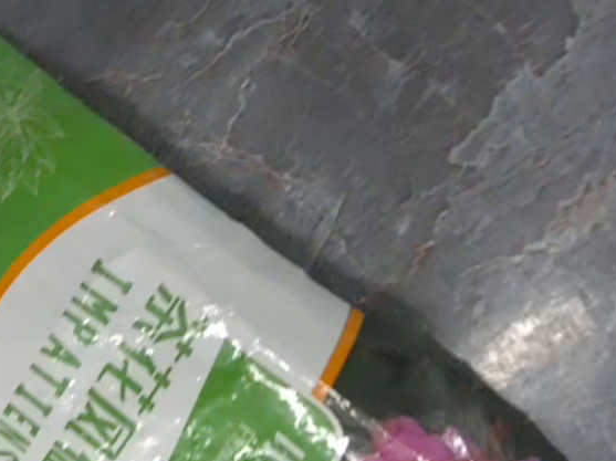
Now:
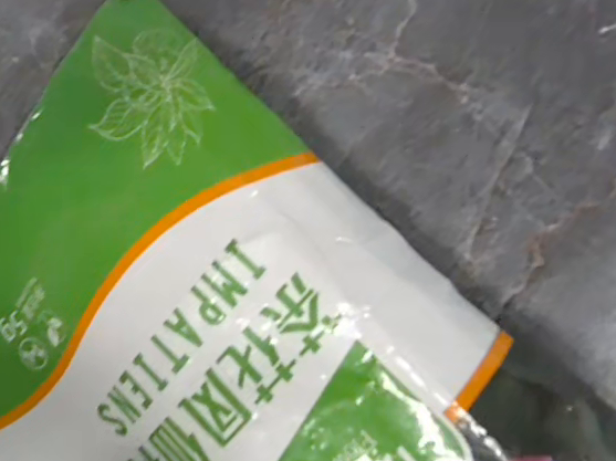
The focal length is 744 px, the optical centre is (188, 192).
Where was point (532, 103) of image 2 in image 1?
[345, 192]
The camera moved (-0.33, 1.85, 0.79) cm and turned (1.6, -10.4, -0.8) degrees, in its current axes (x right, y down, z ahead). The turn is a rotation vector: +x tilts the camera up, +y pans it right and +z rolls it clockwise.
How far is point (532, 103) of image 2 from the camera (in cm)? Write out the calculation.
Same point in image 1: (345, 192)
Lens distortion: small, but non-square pixels can throw off triangulation
Estimated depth ≈ 12.5 cm
